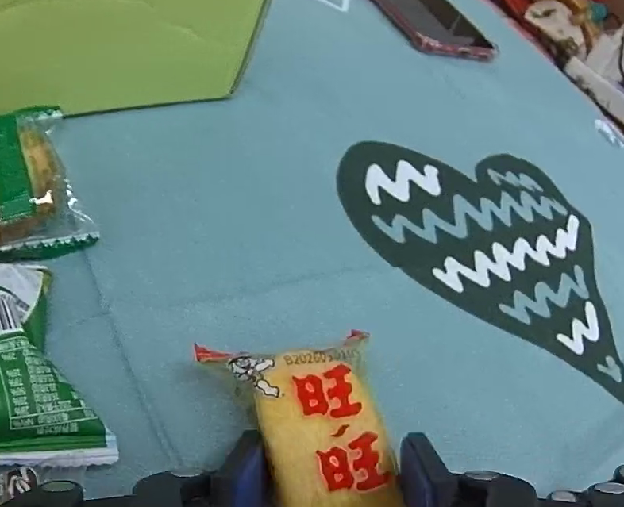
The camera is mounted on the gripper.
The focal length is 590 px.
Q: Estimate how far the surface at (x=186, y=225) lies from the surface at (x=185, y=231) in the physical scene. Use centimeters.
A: I'd say 0.3 cm.
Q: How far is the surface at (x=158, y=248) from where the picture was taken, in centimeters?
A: Around 20.6 cm.
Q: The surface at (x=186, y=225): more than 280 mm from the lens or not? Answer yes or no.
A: no
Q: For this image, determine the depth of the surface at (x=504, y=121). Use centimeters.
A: It's 35.2 cm away.
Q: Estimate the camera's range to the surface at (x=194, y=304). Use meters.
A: It's 0.195 m away.
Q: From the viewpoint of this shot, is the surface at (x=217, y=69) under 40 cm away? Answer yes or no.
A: yes
